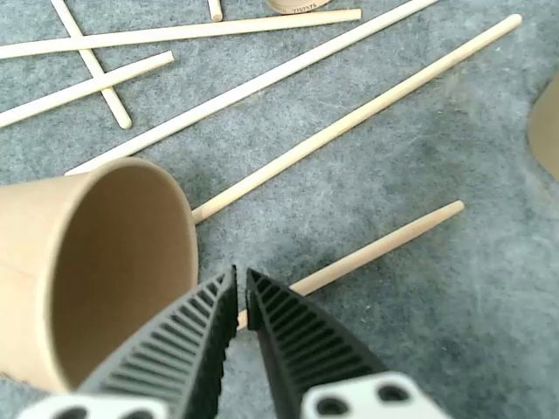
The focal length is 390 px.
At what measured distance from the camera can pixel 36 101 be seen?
18.9 cm

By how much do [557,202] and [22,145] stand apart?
0.239 m

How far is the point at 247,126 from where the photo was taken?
0.181 m

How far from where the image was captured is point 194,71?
0.624 ft

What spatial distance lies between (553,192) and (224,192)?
0.142 meters

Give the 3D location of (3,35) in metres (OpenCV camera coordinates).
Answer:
(-0.140, -0.090, 0.200)

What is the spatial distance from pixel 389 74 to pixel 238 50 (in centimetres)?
7.2

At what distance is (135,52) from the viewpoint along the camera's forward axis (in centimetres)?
19.1

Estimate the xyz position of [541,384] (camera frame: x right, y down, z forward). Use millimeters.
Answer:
(102, 67, 152)

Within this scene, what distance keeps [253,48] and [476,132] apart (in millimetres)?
109

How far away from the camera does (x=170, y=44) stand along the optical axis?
0.194 meters

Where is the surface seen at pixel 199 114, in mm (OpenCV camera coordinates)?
(-37, -45, 185)

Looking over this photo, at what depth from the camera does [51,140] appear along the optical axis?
0.600 ft

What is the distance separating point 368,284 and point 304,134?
7.2cm

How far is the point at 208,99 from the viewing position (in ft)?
0.613

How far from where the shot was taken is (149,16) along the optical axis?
19.6 centimetres

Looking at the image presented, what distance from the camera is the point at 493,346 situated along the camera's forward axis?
15.7cm

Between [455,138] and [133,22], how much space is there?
164mm
